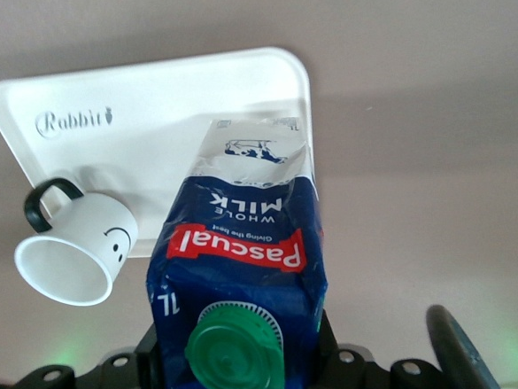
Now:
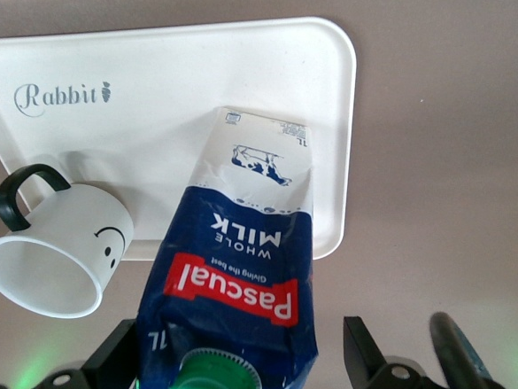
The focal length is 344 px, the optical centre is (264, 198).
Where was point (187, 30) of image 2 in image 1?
[170, 63]
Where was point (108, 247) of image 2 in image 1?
[116, 244]
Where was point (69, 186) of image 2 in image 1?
[82, 195]
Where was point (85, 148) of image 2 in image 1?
[94, 162]
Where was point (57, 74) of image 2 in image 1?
[69, 103]
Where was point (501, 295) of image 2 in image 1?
[468, 276]
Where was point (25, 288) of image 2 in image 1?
[49, 281]
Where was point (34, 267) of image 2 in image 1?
[56, 263]
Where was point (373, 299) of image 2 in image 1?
[352, 284]
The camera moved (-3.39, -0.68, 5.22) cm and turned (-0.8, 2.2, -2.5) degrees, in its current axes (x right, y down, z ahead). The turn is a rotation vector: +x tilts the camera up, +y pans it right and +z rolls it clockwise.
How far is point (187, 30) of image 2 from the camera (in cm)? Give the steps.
In image 1: (170, 63)
Lens distortion: small
Corrected for the turn = (170, 63) rotated by (0.8, -2.2, 2.5) degrees = (161, 52)
Disparity in x = 161 - 187 = -26 px
Pixels from centre = 161 - 264 = -103 px
Depth = (focal length × move right - pixels from centre × move ahead) / disparity = (344 × (-3.39) - (-103) × 5.22) / (-26) = (-1166.16 - (-537.66)) / (-26) = -628.5 / (-26) = 24.2 cm
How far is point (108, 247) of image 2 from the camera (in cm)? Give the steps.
In image 1: (116, 244)
Lens distortion: small
Corrected for the turn = (116, 244) rotated by (0.8, -2.2, 2.5) degrees = (99, 233)
Disparity in y = 233 - 247 = -14 px
Pixels from centre = 233 - 198 = 35 px
Depth = (focal length × move down - pixels from centre × move ahead) / disparity = (344 × (-0.68) - 35 × 5.22) / (-14) = (-233.92 - 182.7) / (-14) = -416.62 / (-14) = 29.8 cm
